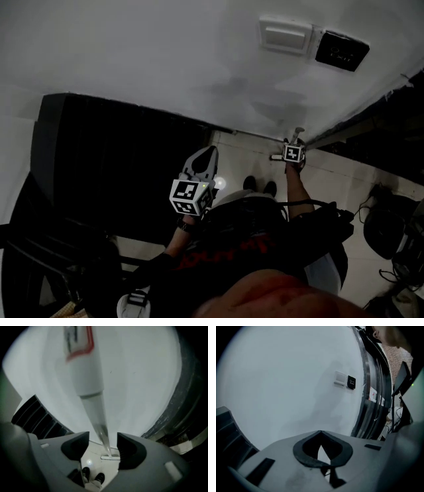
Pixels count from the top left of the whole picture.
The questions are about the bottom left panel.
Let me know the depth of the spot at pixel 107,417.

I'd say 14.1 cm.

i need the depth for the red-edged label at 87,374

The depth is 7.7 cm.

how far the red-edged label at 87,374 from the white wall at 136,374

It's about 8.8 cm.

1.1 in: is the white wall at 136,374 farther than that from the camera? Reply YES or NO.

YES.

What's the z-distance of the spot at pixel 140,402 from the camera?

Its depth is about 9.3 cm.

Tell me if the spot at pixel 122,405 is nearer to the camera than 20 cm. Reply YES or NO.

YES.

